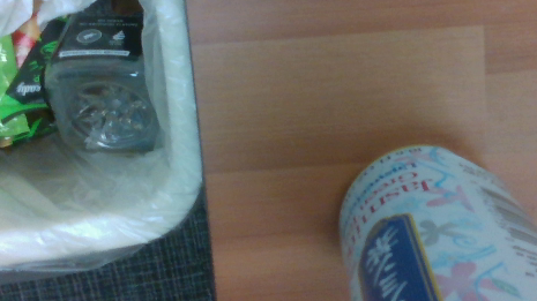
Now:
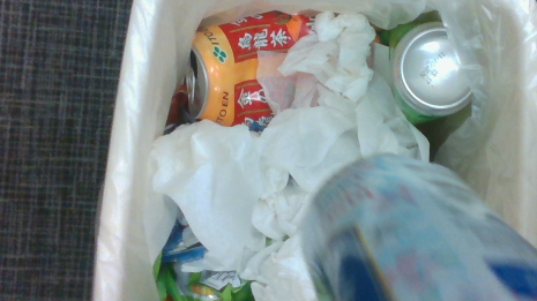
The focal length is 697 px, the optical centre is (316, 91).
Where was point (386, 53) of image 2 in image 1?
out of view
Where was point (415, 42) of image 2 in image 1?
out of view
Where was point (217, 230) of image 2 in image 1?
out of view
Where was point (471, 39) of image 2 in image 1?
out of view
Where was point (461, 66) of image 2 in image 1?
out of view
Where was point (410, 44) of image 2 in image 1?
out of view
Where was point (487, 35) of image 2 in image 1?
out of view
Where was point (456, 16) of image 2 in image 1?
out of view
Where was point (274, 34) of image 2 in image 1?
out of view
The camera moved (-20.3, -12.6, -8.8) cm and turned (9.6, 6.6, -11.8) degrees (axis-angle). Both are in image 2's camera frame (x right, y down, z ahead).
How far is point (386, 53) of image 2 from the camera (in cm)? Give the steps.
Same point in image 1: out of view, so can't triangulate
Depth by eye: about 45.7 cm
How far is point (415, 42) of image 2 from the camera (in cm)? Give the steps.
Same point in image 1: out of view, so can't triangulate
Depth by eye: about 41.7 cm
